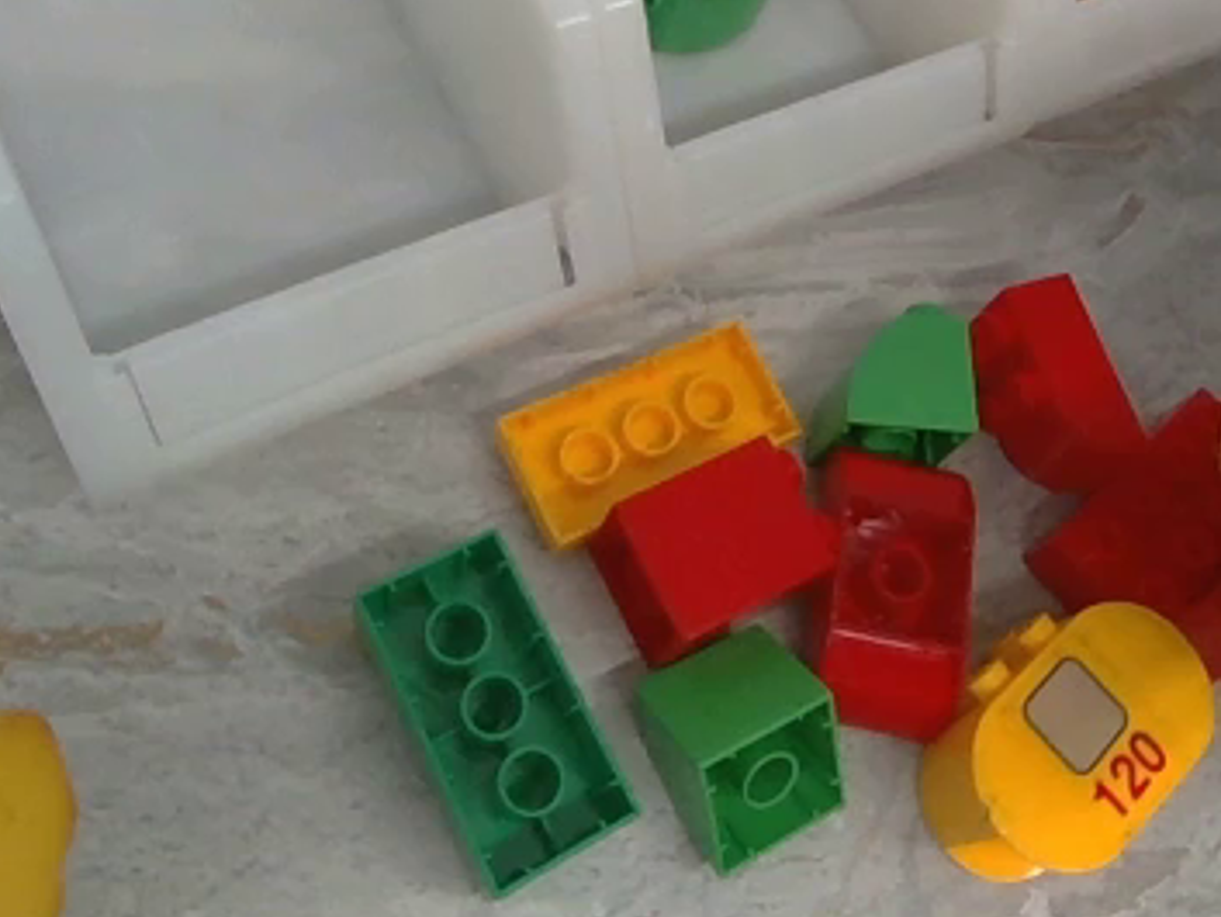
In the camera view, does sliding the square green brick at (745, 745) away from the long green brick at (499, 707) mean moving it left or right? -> right
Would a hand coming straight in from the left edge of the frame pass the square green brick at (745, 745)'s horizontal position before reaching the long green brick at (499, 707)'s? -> no
